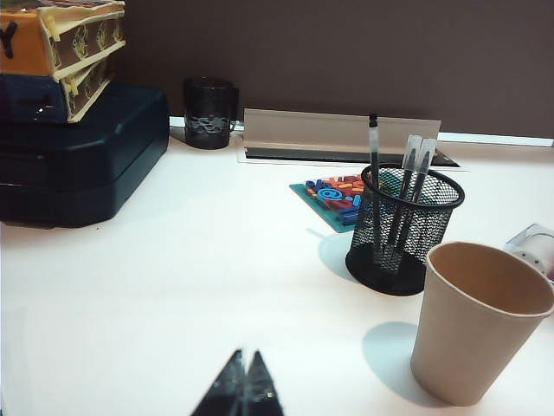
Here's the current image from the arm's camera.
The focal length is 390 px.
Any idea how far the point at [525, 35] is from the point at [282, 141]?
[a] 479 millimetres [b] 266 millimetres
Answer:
[a]
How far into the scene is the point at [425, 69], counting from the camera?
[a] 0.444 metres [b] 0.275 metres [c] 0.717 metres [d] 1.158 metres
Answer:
[c]
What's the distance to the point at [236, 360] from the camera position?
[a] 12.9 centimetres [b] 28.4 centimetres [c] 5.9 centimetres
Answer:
[b]
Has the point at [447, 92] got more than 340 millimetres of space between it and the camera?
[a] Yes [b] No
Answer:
[a]
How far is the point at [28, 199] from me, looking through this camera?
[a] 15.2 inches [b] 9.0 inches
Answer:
[a]
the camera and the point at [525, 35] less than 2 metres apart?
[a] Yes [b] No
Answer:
[a]
